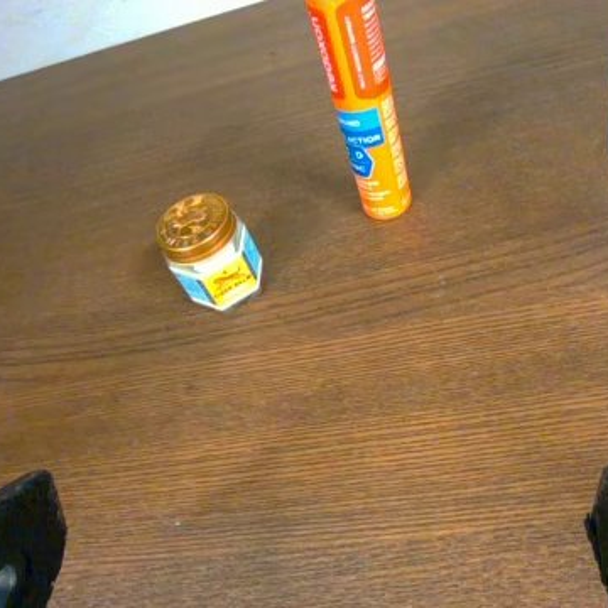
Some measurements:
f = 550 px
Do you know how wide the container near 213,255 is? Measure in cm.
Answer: ~4.2 cm
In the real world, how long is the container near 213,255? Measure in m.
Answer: ~0.059 m
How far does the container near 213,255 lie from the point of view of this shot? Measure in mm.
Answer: ~264 mm
